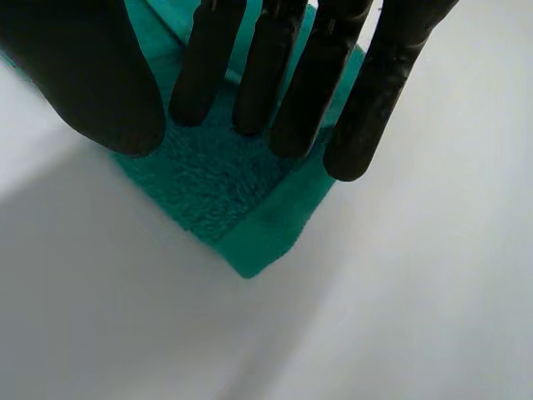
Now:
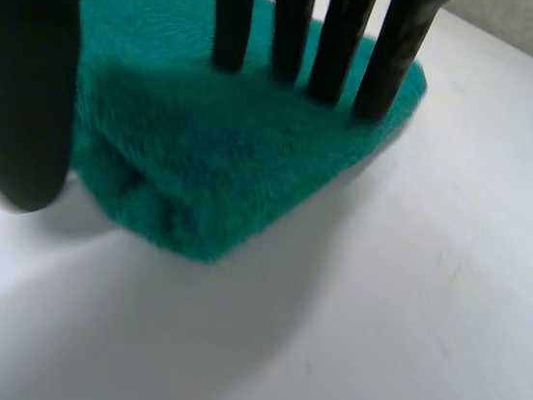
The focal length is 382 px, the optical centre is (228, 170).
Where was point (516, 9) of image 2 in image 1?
out of view
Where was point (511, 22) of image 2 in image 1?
out of view
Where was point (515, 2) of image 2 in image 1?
out of view
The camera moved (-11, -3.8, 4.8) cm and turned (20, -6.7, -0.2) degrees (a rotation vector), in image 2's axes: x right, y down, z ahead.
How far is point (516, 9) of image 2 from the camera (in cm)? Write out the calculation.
Same point in image 1: out of view, so can't triangulate
Depth by eye ≈ 53.9 cm
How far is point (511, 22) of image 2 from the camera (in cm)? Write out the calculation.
Same point in image 1: out of view, so can't triangulate
Depth by eye ≈ 54.7 cm
